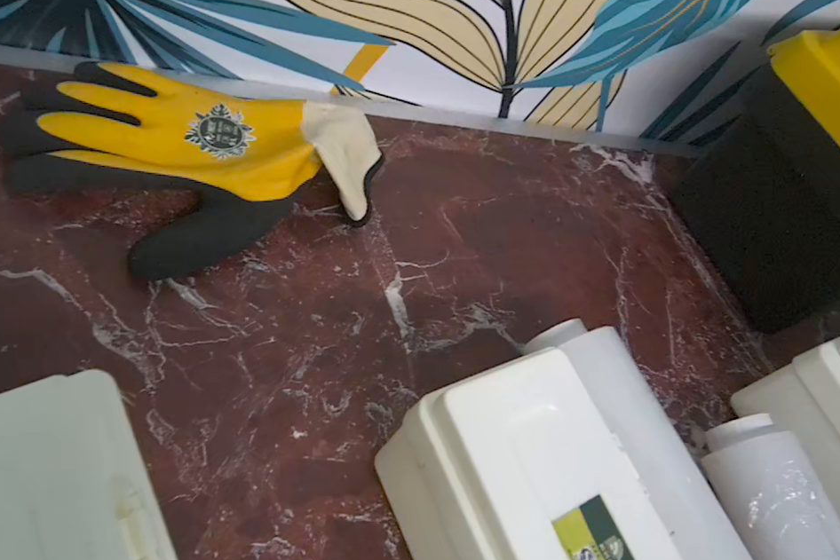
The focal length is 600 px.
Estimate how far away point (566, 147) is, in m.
0.529
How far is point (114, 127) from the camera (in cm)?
35.2
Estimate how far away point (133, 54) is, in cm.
43.4
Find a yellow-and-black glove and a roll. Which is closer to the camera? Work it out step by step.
Yellow-and-black glove: pixel (125, 126), depth: about 35.4 cm
Roll: pixel (693, 518), depth: about 30.5 cm
Comparison: 30.5 < 35.4
Closer to the camera: roll
